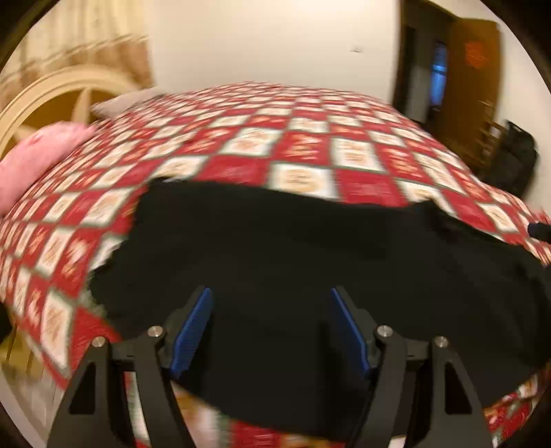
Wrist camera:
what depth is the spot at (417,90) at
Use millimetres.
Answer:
I'd estimate 2479 millimetres.
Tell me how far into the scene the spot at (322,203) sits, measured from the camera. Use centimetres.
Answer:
Around 19 centimetres.
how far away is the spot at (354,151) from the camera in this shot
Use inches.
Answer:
14 inches or so.
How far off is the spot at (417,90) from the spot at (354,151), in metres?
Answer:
Somewhere around 4.20 metres.
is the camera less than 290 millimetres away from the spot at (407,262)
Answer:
Yep
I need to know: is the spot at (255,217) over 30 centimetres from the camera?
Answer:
Nope
